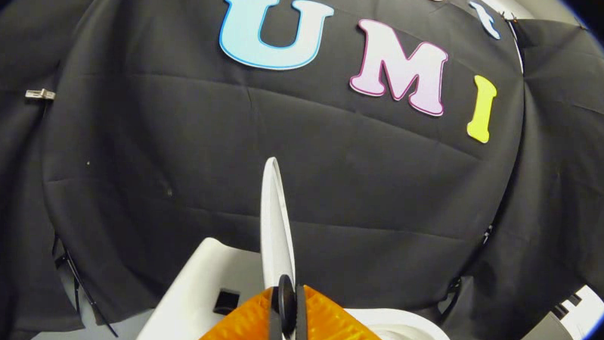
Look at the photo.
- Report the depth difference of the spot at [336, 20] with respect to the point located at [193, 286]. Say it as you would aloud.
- Thirty-four centimetres
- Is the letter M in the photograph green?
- No, it is white with a pink border.
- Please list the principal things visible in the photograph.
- Colourful letters, black fabric, clips, white objects, orange gripper parts
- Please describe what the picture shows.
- A gripper with orange parts faces a black fabric backdrop bearing large colourful letters, with white objects below it.
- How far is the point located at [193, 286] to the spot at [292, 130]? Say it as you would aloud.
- Fifty-two centimetres
